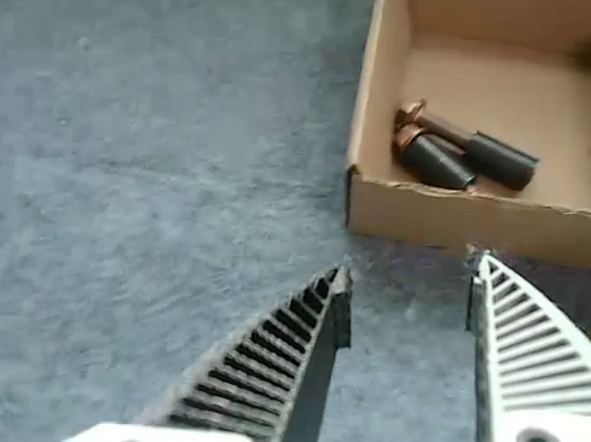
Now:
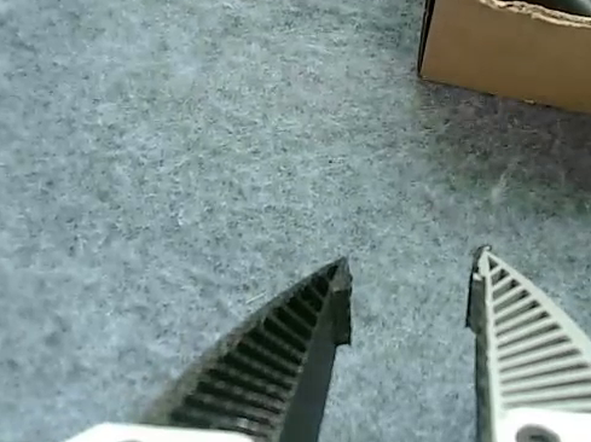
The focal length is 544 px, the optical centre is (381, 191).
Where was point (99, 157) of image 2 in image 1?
[103, 302]
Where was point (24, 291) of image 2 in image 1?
[41, 413]
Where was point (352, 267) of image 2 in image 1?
hidden
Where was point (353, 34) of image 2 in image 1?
[297, 201]
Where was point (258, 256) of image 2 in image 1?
hidden
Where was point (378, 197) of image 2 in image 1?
hidden
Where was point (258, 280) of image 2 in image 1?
hidden
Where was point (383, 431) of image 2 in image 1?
out of view
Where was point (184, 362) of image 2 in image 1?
out of view
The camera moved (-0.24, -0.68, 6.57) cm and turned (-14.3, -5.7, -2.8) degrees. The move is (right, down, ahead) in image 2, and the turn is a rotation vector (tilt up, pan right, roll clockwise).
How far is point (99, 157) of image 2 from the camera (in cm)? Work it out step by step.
Same point in image 1: (103, 302)
Lens distortion: small
Without the rotation = (103, 302) rotated by (14.3, 5.7, 2.8) degrees = (171, 151)
Disparity in x = 171 - 99 = 72 px
Pixels from centre = 171 - 381 = -210 px
Depth = (focal length * move right - pixels from centre * move ahead) / disparity = (544 * (-0.24) - (-210) * 6.57) / 72 = (-130.56 - (-1379.7)) / 72 = 1249.14 / 72 = 17.3 cm
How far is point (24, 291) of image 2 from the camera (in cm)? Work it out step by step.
Same point in image 1: (41, 413)
Lens distortion: small
Without the rotation = (41, 413) rotated by (14.3, 5.7, 2.8) degrees = (124, 246)
Disparity in x = 124 - 24 = 100 px
Pixels from centre = 124 - 381 = -257 px
Depth = (focal length * move right - pixels from centre * move ahead) / disparity = (544 * (-0.24) - (-257) * 6.57) / 100 = (-130.56 - (-1688.49)) / 100 = 1557.93 / 100 = 15.6 cm
